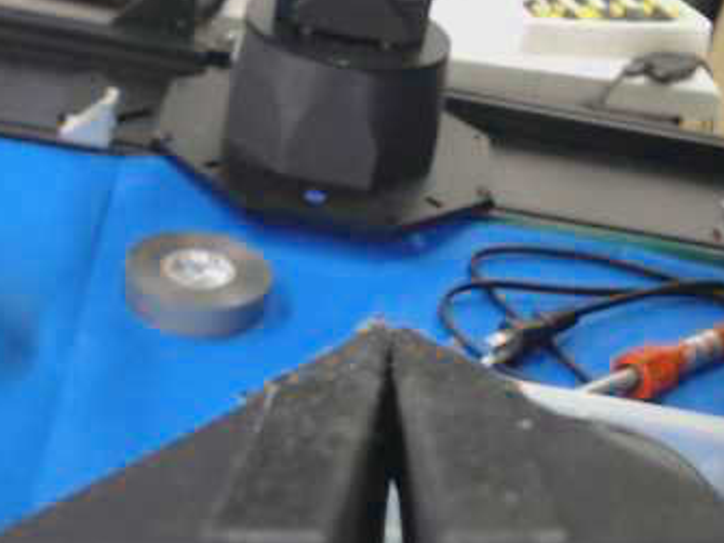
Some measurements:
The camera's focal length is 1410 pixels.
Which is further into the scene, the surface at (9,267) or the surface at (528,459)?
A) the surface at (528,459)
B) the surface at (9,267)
B)

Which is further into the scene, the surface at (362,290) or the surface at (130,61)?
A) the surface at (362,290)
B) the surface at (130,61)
B)

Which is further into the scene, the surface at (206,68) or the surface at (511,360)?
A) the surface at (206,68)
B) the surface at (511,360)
A)

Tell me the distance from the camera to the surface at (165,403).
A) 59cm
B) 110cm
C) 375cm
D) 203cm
A)

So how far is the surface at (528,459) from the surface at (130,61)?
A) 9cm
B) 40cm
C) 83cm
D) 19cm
C)

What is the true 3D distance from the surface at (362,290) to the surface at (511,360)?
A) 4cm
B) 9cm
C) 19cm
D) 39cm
B)

